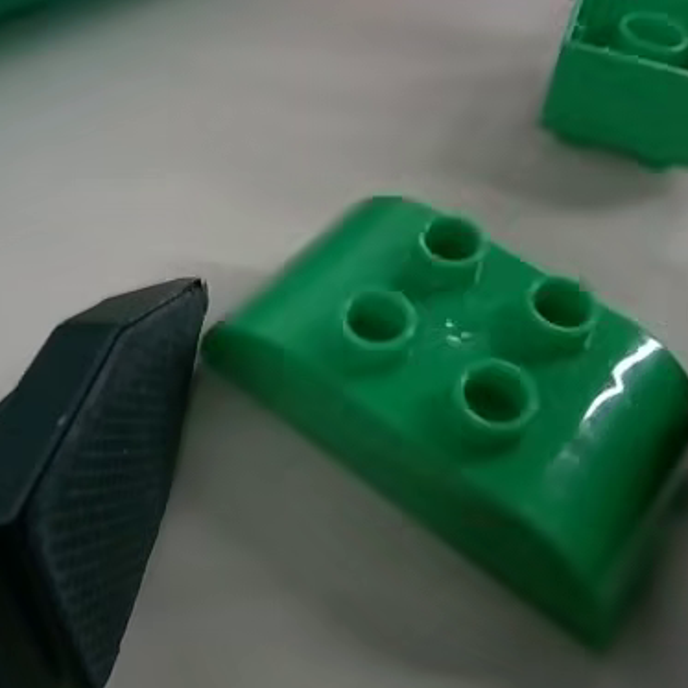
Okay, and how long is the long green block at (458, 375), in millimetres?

57 millimetres.

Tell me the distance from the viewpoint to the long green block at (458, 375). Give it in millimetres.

89 millimetres.

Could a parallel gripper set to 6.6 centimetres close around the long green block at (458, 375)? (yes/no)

Yes.

